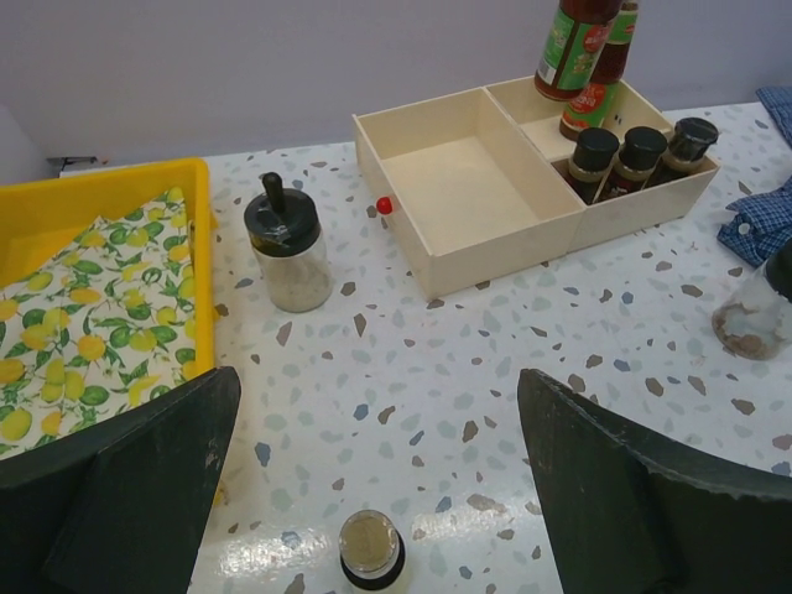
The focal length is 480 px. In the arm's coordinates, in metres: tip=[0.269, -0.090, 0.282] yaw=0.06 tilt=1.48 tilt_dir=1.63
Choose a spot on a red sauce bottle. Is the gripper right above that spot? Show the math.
Red sauce bottle: at (582, 25)
Going straight down, the gripper lands at: (394, 544)
Error right in the picture ≈ 0.171 m
Error up in the picture ≈ 0.382 m
Picture right, in the arm's axes = (cos(yaw), sin(yaw)) = (cos(0.06), sin(0.06)) = (0.998, 0.060)
Picture up, in the arm's axes = (-sin(yaw), cos(yaw)) = (-0.060, 0.998)
Move = error right × picture right + error up × picture up = 0.171 × (0.998, 0.060) + 0.382 × (-0.060, 0.998) = (0.148, 0.391) m
New position = tip + move = (0.269, -0.090) + (0.148, 0.391) = (0.417, 0.301) m
Distance to move = √(0.148² + 0.391²) = 0.418 m
Lined up (within 0.02 m)? 0.418 ≥ 0.02, so no
